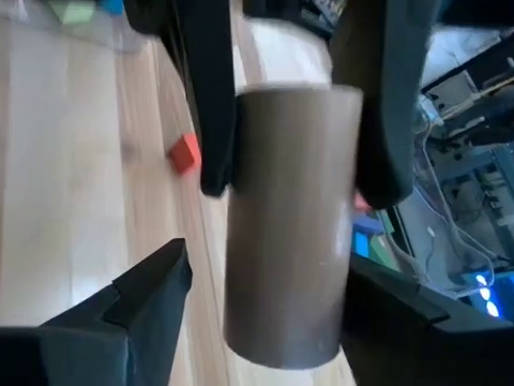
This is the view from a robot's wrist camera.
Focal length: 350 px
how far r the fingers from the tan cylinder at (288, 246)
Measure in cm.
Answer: ~3.6 cm.
